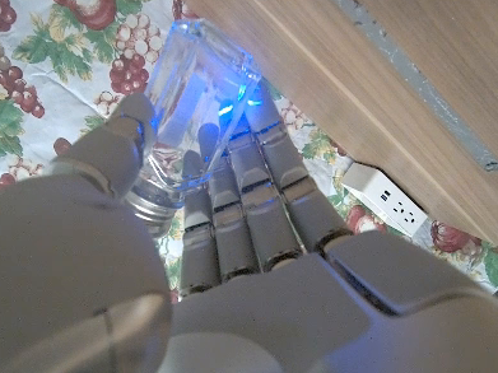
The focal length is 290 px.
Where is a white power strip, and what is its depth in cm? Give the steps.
Pixel: (367, 181)
Endpoints: (349, 167), (418, 227)
Apparent size = √((418 − 349)² + (227 − 167)²) = 91 px
Real size ≈ 15.1 cm
Distance = focal length × real size ÷ apparent size = 290 × 15.1 ÷ 91 = 48.1 cm
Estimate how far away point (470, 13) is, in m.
0.145
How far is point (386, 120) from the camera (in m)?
0.303
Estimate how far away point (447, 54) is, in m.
0.176
